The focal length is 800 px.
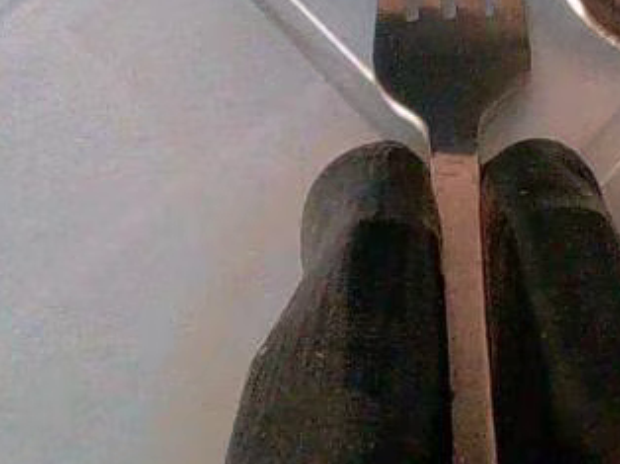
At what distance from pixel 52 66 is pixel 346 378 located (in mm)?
97

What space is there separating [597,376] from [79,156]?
3.50 inches

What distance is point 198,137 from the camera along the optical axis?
12.0 cm

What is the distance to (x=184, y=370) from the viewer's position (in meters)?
0.102

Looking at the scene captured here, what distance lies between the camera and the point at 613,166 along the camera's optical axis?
10.2cm

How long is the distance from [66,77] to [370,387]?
0.311ft

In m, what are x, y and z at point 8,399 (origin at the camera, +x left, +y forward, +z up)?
(0.038, 0.108, -0.021)

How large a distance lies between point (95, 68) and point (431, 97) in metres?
0.058

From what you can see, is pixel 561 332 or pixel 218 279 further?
pixel 218 279

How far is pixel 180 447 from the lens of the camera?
0.317 feet

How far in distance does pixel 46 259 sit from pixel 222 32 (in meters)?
0.044

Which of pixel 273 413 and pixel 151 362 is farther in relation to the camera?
pixel 151 362

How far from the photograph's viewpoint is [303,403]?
6.3cm

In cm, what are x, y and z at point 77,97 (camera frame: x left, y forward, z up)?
(3.8, 13.2, 2.2)

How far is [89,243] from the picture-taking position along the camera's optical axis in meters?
0.116

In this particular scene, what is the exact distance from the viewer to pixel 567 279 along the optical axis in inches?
2.72

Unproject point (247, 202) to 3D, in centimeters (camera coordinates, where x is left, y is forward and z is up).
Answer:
(0.8, 11.1, 0.4)

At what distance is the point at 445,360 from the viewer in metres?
0.067

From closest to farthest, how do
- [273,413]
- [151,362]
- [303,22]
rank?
[273,413], [151,362], [303,22]

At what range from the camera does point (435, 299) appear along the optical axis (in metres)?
0.071

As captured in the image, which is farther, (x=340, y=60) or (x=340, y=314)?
(x=340, y=60)

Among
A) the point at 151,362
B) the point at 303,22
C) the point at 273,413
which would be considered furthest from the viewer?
the point at 303,22
